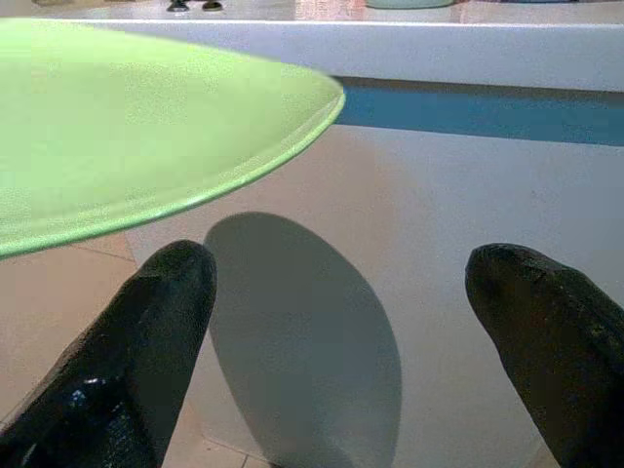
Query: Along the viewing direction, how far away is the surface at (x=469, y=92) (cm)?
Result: 27.4 cm
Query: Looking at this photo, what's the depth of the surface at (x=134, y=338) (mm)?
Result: 63 mm
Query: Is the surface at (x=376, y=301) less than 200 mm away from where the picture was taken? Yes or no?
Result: No
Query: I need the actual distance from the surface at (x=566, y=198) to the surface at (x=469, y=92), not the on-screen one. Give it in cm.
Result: 11.1 cm
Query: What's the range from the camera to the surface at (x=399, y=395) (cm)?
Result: 50.6 cm
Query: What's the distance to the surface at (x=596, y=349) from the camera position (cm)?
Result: 6.2 cm
